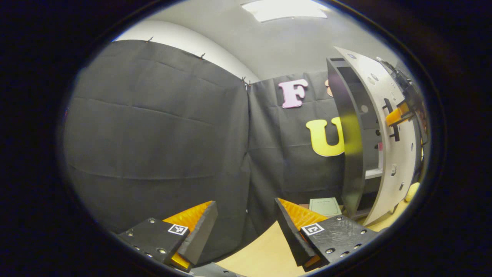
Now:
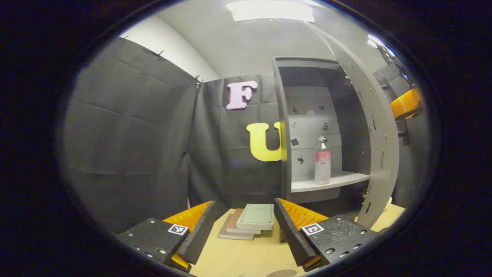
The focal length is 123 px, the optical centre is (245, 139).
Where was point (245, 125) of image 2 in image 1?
[305, 123]
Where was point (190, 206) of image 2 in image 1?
[247, 206]
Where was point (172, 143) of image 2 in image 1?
[233, 144]
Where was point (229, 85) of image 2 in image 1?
[280, 84]
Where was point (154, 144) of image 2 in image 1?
[216, 145]
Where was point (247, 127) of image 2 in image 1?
[307, 125]
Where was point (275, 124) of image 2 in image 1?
[333, 120]
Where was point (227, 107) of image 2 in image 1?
[283, 106]
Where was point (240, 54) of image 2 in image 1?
[274, 53]
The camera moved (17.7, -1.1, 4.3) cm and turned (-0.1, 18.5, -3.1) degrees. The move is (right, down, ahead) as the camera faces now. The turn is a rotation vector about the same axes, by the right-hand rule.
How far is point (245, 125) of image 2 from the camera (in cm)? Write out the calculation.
In image 1: (305, 123)
Lens distortion: too large to triangulate
Depth ≈ 98.4 cm
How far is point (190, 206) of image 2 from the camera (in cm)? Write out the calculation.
In image 1: (247, 206)
Lens distortion: too large to triangulate
Depth ≈ 89.1 cm
